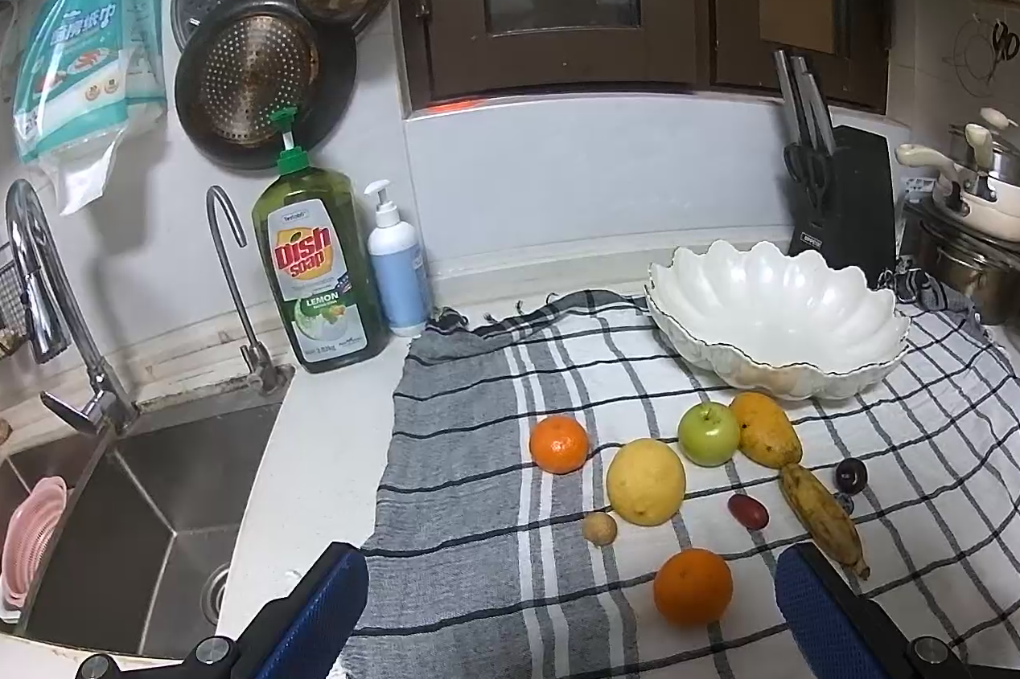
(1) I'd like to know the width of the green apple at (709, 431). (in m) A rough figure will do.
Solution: I'd put it at 0.05 m.
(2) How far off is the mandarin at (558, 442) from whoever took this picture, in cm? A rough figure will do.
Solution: It's 37 cm away.
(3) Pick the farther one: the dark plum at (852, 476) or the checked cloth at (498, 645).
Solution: The dark plum is deeper.
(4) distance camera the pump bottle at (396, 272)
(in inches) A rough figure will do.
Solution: It's roughly 20 in from the lens.
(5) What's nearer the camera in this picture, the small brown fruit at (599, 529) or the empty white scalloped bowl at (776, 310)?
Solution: The small brown fruit is the nearer one.
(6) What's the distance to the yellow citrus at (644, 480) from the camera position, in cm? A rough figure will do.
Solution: The yellow citrus at (644, 480) sits about 31 cm away.
